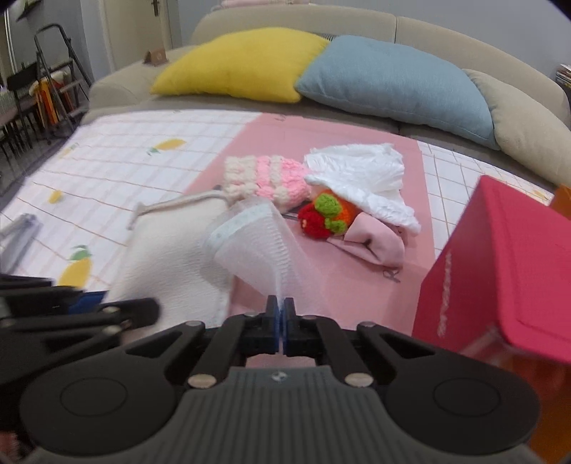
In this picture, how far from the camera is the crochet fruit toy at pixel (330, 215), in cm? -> It's about 22.6 centimetres away.
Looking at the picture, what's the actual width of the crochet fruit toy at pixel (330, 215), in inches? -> Around 1.6 inches, I'd say.
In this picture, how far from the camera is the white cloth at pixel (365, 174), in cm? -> It's about 26.0 centimetres away.
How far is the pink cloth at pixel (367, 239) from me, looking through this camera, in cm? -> It's 21.6 centimetres away.
